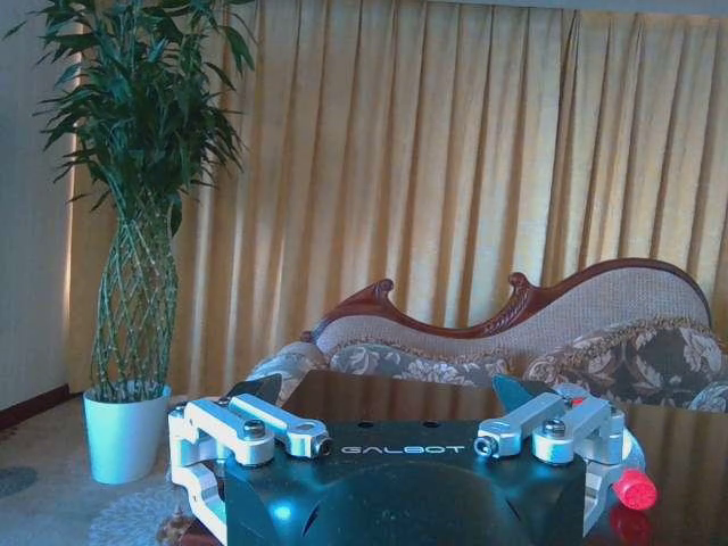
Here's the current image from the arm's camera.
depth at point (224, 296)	8.2 ft
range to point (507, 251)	7.9 ft
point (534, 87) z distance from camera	7.7 ft
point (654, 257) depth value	7.8 ft
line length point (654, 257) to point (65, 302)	10.7 ft
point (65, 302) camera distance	8.2 ft
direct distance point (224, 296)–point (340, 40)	5.0 ft
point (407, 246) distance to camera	8.0 ft
